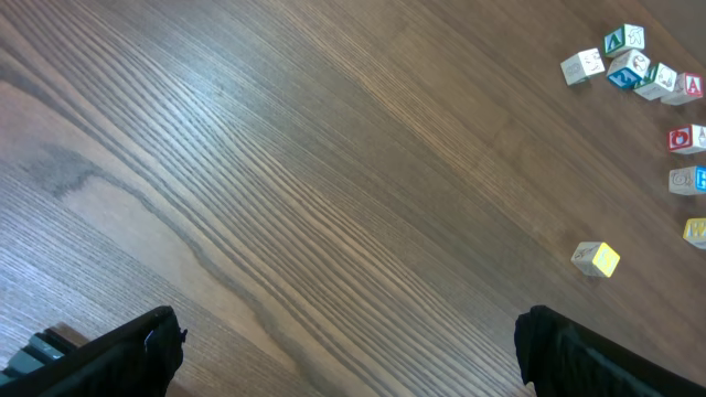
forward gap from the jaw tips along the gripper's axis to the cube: 25.6 cm
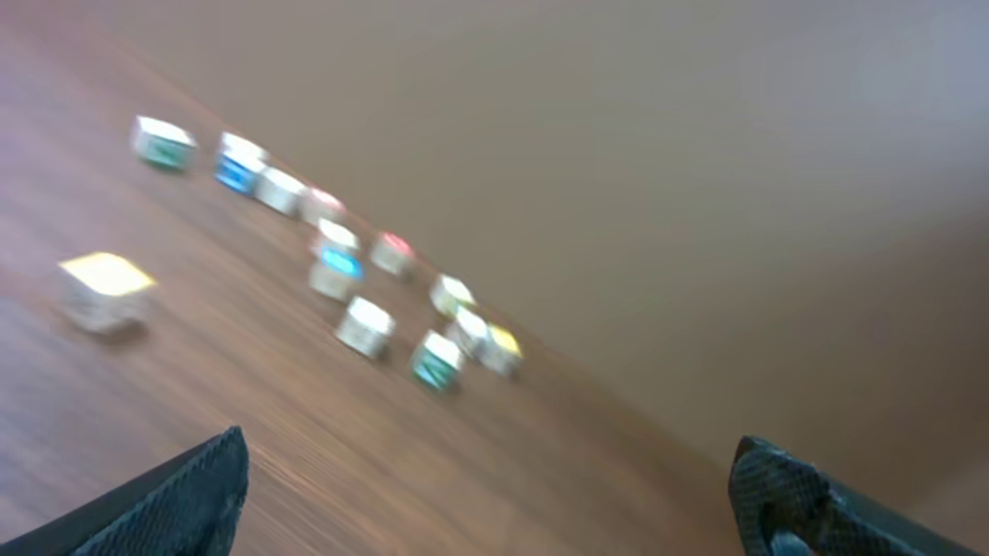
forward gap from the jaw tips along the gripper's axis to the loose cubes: 28.7 cm
